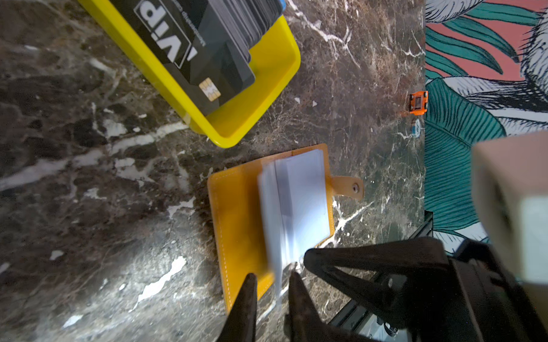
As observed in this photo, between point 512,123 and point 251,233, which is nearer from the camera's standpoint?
point 251,233

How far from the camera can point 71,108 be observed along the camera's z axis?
0.100 meters

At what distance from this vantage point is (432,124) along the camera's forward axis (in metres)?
0.590

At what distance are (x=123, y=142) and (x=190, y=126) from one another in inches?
1.53

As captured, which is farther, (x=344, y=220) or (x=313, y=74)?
(x=344, y=220)

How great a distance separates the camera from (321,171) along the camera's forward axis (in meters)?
0.229

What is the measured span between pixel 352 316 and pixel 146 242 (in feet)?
1.019

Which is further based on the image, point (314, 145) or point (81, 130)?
point (314, 145)

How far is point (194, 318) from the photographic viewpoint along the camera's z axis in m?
0.148

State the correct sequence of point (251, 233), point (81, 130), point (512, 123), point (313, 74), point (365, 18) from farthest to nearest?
point (512, 123), point (365, 18), point (313, 74), point (251, 233), point (81, 130)

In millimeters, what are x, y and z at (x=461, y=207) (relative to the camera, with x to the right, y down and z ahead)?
(514, 94, 570)

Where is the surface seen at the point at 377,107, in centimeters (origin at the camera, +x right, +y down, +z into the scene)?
(17.2, -9.9, 34.0)

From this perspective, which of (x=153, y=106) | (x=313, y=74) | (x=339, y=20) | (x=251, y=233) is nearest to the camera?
(x=153, y=106)

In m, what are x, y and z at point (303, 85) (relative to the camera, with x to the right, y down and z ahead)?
(0.031, -0.086, 0.216)

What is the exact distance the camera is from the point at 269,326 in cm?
19.8

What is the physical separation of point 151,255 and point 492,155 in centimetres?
17.4

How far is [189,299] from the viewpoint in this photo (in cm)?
14.5

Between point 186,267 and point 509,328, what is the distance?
0.168 meters

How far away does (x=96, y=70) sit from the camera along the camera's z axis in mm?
105

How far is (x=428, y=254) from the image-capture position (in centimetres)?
11.6

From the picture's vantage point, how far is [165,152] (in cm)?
13.0

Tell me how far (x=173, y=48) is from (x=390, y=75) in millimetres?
393

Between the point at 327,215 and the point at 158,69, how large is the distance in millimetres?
209
